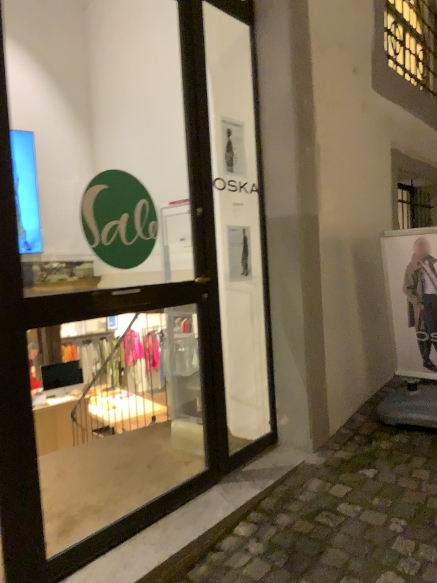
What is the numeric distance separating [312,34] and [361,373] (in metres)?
2.11

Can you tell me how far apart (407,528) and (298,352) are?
1009 millimetres

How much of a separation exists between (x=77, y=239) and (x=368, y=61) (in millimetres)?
2995

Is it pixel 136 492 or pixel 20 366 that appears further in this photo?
pixel 136 492

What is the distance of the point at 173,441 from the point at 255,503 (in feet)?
2.75

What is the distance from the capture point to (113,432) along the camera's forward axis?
3182 millimetres

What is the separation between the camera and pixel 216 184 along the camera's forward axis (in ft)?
9.94

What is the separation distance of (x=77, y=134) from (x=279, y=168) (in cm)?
285

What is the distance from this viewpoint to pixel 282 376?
108 inches

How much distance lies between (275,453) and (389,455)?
587 millimetres

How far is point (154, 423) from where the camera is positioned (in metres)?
3.31

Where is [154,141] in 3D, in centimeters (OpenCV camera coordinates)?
(-52, -119, 403)

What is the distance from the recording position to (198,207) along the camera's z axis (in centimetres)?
245

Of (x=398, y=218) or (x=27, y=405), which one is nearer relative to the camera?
(x=27, y=405)

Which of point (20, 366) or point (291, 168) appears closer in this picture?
point (20, 366)

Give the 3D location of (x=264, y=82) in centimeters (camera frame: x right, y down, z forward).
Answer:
(26, -112, 270)

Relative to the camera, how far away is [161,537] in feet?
6.24

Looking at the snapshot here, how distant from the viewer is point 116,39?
14.5 ft

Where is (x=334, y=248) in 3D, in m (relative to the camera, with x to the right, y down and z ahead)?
(0.71, -0.22, 2.94)

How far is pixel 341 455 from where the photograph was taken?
2580mm

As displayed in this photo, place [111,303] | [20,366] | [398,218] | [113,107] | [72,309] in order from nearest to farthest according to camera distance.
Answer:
[20,366] → [72,309] → [111,303] → [398,218] → [113,107]

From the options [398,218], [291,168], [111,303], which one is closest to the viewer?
[111,303]

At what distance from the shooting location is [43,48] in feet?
14.7
